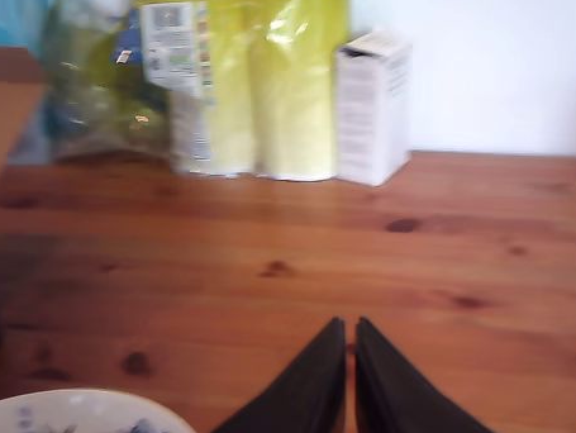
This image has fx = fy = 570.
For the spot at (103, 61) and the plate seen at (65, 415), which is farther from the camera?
The spot at (103, 61)
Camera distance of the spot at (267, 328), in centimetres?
About 42.8 cm
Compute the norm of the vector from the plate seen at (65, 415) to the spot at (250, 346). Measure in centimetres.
About 12.8 cm
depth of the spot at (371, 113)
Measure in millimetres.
About 616 mm
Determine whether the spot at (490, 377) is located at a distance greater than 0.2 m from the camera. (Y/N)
Y
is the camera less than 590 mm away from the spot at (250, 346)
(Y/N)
Y
